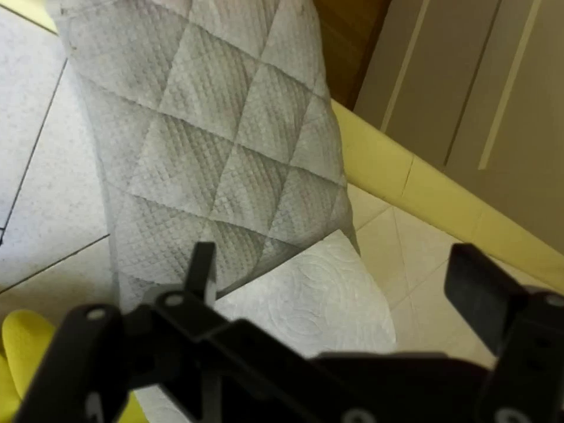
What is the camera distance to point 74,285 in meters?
0.250

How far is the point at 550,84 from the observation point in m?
1.032

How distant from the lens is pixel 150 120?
21.9cm

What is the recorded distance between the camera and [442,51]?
1229 mm

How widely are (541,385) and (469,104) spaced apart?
1188 millimetres

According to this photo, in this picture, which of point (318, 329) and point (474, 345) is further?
point (474, 345)

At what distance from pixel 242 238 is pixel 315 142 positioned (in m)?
0.080

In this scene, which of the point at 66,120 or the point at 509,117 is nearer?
the point at 66,120

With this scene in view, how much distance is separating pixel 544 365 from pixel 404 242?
0.360m

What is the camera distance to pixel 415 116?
123.5 cm

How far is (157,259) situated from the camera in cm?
24.3

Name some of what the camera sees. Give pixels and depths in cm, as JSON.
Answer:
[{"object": "quilted mitt", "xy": [216, 135], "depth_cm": 24.1}]

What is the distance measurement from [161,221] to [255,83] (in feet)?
0.312

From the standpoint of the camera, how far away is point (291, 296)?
0.282m

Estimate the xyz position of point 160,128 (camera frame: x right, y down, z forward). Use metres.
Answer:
(-0.064, -0.044, 0.223)

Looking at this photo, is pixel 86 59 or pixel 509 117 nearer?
pixel 86 59

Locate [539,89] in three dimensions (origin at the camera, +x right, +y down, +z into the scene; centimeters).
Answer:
(59.1, -28.3, 104.4)

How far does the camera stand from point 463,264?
153 millimetres
